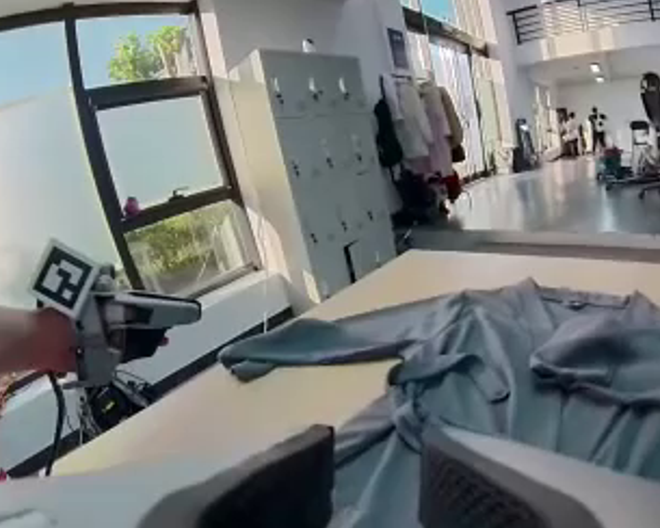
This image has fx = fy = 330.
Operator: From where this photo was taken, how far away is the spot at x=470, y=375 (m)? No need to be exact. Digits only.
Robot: 0.38
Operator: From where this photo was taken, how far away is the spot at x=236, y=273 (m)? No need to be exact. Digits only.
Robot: 2.65
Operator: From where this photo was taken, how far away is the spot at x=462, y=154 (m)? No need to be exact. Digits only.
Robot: 3.46
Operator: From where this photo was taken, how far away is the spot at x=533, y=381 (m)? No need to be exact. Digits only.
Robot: 0.33
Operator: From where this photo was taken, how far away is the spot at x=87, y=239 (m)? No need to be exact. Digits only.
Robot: 1.91
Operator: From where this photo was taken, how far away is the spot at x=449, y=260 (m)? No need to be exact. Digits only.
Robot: 0.81
